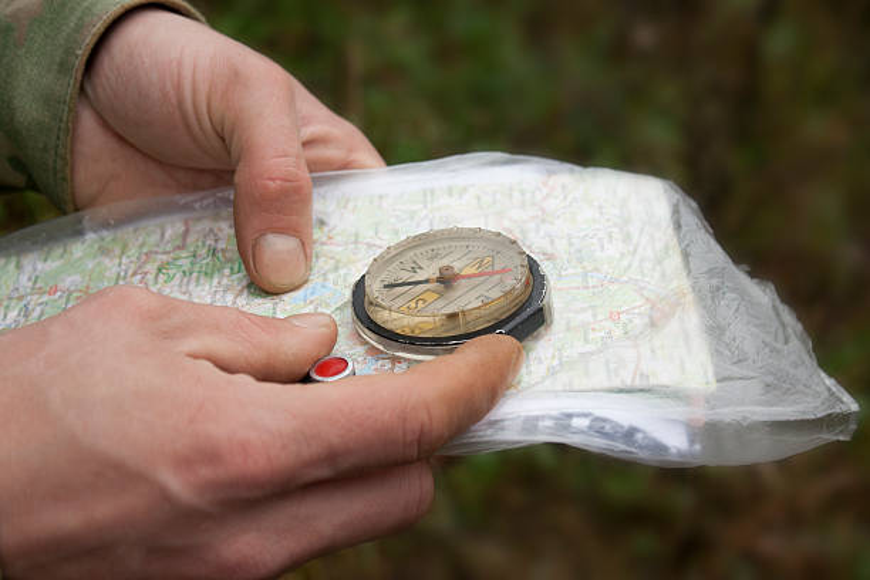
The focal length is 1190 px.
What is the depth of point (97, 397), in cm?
31.9
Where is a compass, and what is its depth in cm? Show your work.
Pixel: (449, 292)
Edge pixels: (353, 306), (546, 279)
Size in pixels = √((546 - 353)² + (306 - 279)²) = 195 px
Physical size ≈ 6.0 cm
Distance from the camera = focal length × physical size / size in pixels = 1190 × 6.0 / 195 = 36.6 cm
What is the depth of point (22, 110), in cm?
44.7
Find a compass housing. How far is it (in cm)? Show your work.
Pixel: (449, 343)
Edge pixels: (361, 336), (550, 309)
Size in pixels = √((550 - 361)² + (336 - 309)²) = 191 px
Physical size ≈ 5.7 cm
Distance from the camera = focal length × physical size / size in pixels = 1190 × 5.7 / 191 = 35.5 cm
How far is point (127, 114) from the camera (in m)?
0.456
